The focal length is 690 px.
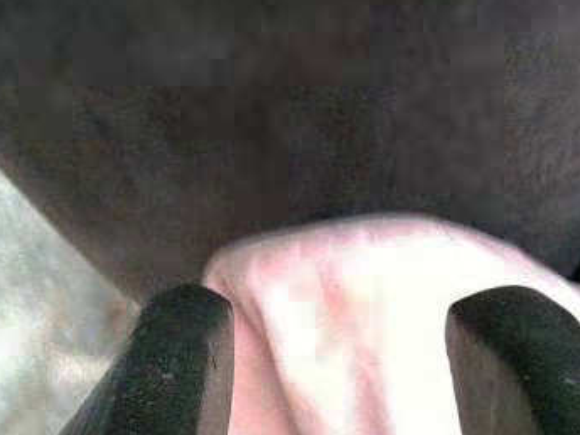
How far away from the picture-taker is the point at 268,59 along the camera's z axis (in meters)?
0.153

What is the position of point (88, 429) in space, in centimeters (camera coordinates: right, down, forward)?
(-1.9, 2.0, 6.4)

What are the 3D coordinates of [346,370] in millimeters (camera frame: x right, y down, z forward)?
(15, 42, 182)

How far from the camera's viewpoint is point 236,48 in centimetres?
15.0

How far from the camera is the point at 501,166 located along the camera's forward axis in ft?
0.593

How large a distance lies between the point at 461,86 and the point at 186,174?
7.9 cm

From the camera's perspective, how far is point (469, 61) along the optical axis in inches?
5.90

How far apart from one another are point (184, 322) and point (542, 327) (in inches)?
1.70

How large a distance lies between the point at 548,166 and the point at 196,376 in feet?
0.461

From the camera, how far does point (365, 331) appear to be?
0.186 meters

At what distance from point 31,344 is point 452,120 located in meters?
0.421

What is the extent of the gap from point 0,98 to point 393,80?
0.330 feet

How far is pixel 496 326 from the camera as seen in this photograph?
0.085 m

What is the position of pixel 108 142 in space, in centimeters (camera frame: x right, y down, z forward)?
(-4.9, -2.0, 18.7)

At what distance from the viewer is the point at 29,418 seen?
0.473 metres

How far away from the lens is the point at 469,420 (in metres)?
0.095

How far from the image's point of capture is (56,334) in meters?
0.502
